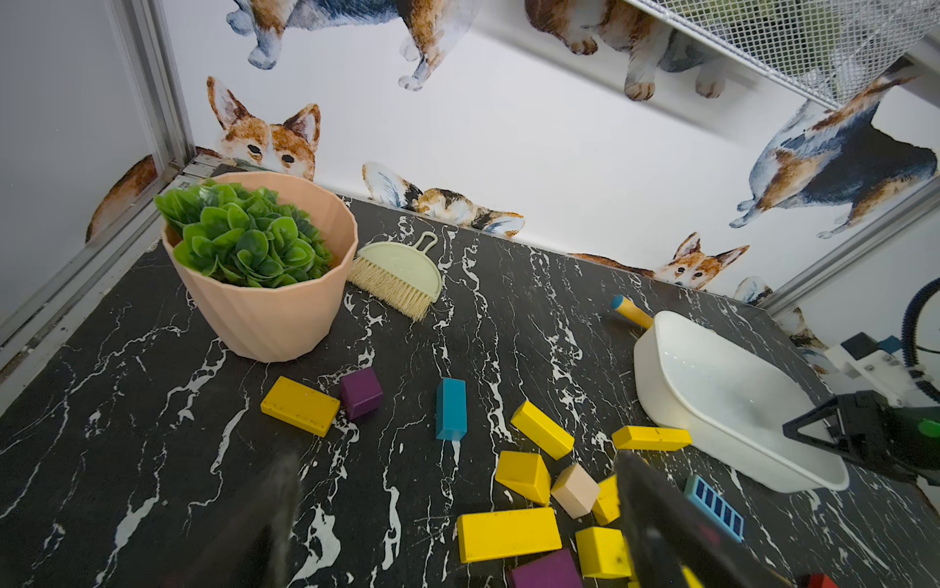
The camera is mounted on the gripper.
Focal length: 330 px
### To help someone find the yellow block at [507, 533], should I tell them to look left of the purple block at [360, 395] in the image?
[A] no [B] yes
A

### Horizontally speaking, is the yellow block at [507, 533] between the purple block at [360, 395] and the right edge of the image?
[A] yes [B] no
A

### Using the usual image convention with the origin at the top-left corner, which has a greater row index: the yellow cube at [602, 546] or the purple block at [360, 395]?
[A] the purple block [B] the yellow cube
B

